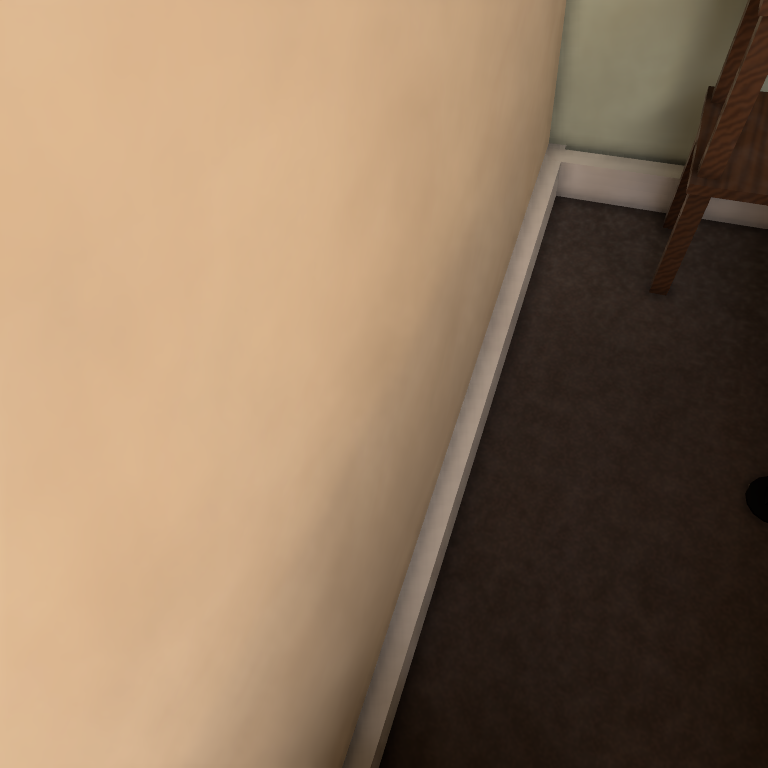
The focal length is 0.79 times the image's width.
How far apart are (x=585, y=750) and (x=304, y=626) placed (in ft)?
2.463

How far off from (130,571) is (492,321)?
1152 millimetres

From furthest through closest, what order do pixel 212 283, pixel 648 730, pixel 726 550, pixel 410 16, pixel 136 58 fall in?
pixel 726 550 → pixel 648 730 → pixel 410 16 → pixel 212 283 → pixel 136 58

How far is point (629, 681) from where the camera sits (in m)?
1.130

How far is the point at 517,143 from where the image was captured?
45.10 inches

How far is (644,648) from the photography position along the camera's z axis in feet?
3.778

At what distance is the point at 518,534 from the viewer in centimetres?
127.9

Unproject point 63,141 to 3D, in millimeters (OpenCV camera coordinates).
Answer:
(-115, -87, 220)

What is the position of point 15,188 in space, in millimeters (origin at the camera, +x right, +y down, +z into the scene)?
(-124, -66, 207)

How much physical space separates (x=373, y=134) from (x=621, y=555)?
1.042 m

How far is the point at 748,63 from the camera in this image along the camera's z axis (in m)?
0.960

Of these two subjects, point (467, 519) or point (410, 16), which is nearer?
point (410, 16)

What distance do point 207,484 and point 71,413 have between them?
132 millimetres

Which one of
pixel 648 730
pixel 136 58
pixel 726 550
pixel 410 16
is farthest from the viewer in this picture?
pixel 726 550

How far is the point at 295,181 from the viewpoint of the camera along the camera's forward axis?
0.387m

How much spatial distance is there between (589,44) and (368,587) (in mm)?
1233

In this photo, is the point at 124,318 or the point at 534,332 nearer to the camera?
the point at 124,318

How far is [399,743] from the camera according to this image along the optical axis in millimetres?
1136

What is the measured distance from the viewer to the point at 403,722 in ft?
3.774

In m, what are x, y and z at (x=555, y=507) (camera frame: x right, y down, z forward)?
(0.362, 0.261, 1.294)

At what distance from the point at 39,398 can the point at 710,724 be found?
1255 mm

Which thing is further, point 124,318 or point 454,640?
point 454,640

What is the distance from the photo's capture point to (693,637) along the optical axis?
1.149 m
